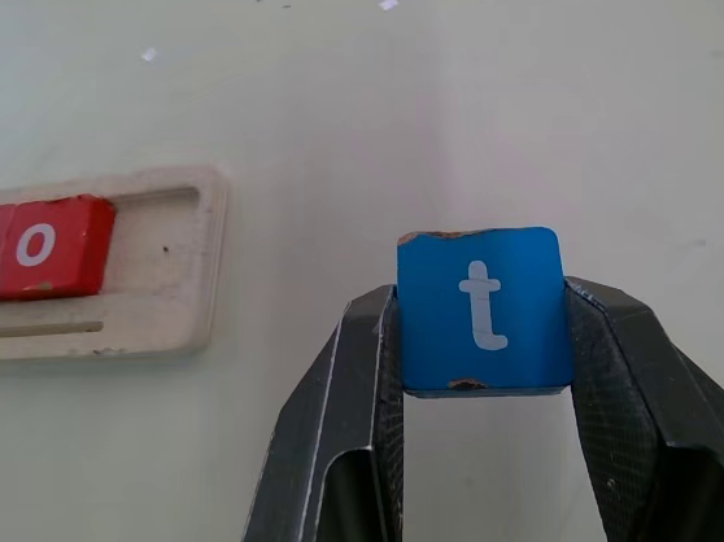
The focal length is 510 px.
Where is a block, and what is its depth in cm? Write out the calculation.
Position in the image: (480, 293)
Edge pixels: (480, 231), (487, 394)
Apparent size = √((487 - 480)² + (394 - 231)²) = 163 px
Physical size ≈ 3.2 cm
Depth = focal length × physical size / apparent size = 510 × 3.2 / 163 = 10.0 cm
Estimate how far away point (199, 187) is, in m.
0.154
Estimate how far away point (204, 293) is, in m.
0.143
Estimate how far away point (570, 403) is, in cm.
10.4
